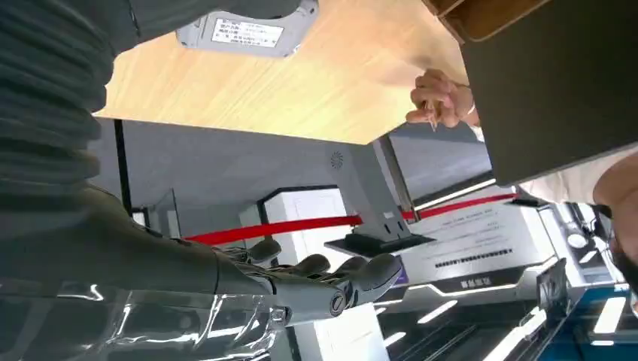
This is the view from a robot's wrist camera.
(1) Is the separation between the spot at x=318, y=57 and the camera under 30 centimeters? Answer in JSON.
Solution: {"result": false}
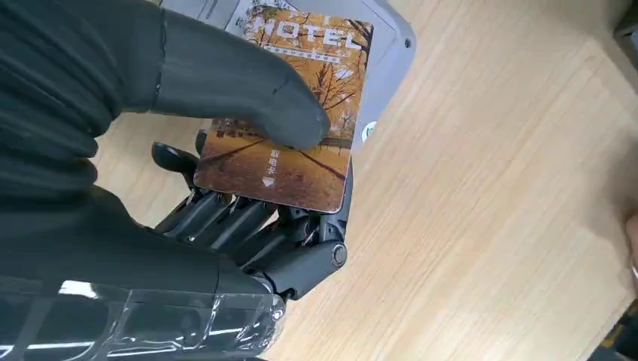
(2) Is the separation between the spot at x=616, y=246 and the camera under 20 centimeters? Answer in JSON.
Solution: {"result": false}
